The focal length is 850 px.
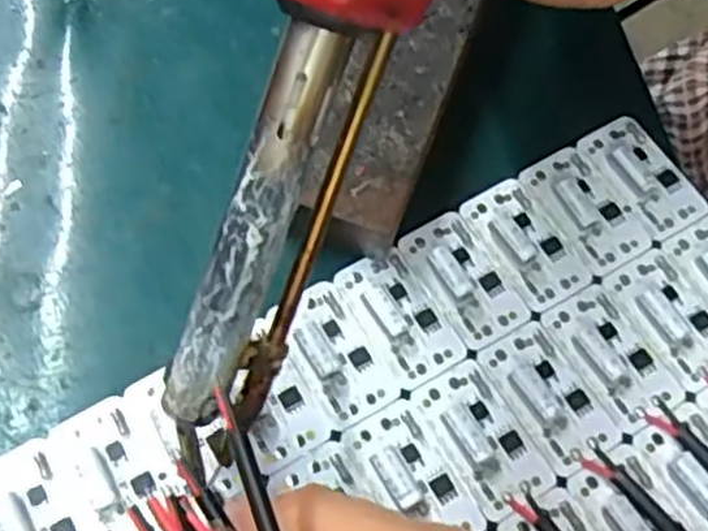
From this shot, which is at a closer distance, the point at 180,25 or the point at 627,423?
the point at 627,423

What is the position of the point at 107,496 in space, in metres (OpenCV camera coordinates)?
(-0.055, 0.052, 0.189)

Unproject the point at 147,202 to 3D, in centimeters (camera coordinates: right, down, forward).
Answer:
(-5.6, -1.7, 22.4)

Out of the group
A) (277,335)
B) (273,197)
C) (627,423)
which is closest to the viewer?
(273,197)

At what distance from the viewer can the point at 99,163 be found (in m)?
0.23

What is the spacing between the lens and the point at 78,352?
0.21m

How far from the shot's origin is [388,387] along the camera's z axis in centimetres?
21.0

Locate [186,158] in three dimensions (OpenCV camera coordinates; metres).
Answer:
(-0.046, -0.030, 0.230)

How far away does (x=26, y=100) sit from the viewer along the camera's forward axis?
23.2 cm

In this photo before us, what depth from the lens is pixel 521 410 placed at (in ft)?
0.69

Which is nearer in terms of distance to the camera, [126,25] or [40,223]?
[40,223]

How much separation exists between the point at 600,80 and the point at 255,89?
0.324 feet

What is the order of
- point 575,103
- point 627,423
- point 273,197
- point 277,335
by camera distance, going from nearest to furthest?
1. point 273,197
2. point 277,335
3. point 627,423
4. point 575,103

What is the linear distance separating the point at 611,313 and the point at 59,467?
0.459ft

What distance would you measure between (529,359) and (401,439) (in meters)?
0.04

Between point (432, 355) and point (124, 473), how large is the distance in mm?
79

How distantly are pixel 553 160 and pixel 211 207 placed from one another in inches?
3.72

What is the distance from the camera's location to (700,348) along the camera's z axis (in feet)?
0.72

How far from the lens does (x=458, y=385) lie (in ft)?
0.69

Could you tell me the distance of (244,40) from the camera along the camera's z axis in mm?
244

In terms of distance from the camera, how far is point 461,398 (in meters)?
0.21

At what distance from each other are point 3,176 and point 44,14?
54 mm
